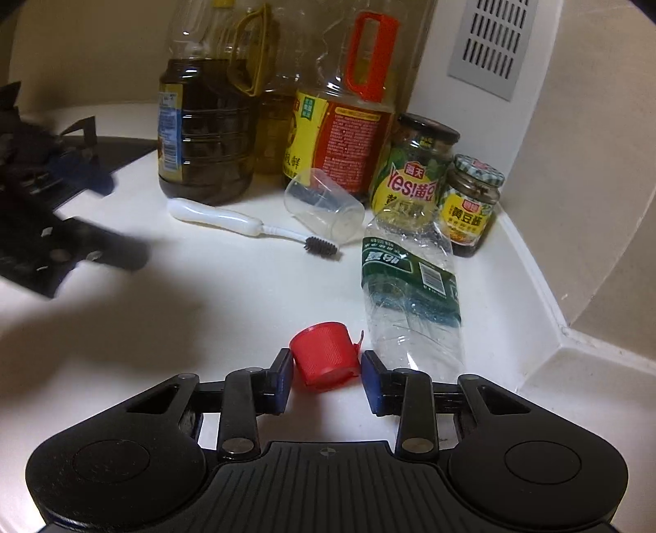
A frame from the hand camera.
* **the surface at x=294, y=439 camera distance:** 14 cm
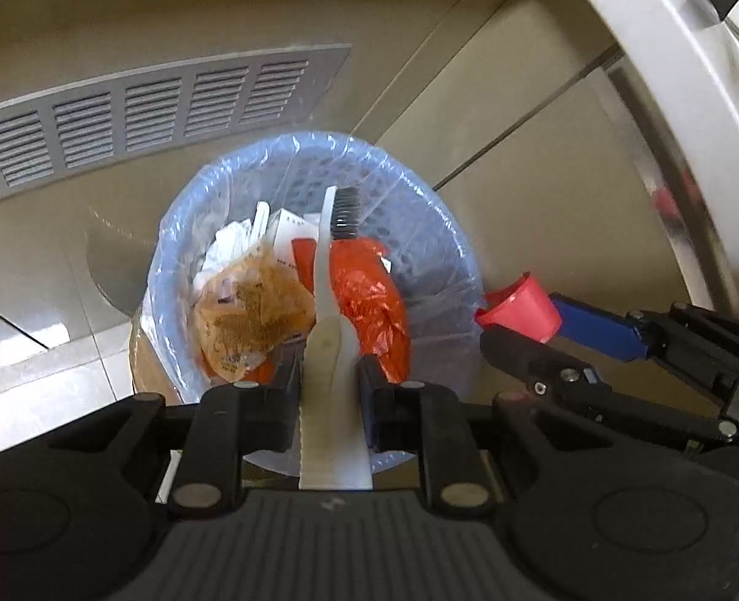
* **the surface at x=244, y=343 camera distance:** 29 cm
